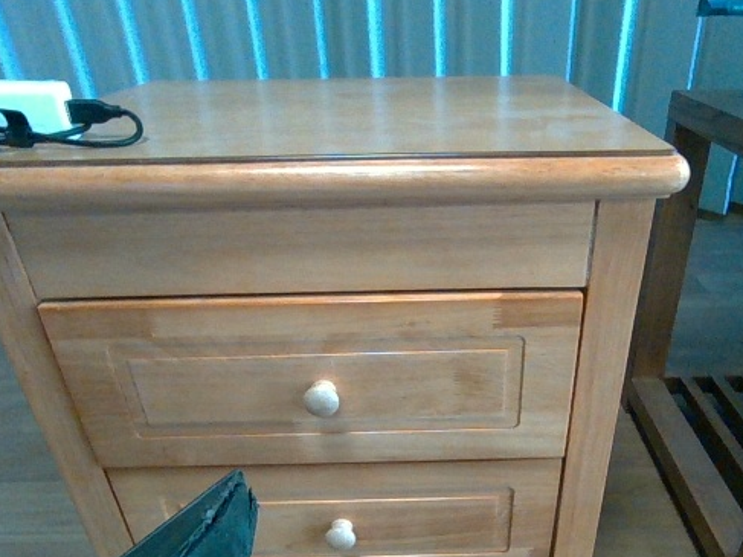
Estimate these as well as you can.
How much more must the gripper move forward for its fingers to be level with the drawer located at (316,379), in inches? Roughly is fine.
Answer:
About 11 inches along the axis.
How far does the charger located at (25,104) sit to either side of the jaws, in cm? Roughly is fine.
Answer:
Maybe 27 centimetres left.
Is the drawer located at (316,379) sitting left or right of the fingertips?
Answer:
Easy: left.
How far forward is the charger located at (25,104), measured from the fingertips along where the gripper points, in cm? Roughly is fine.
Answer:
33 centimetres ahead.
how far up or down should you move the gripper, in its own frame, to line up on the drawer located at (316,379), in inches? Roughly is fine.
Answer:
Go 7 inches down.
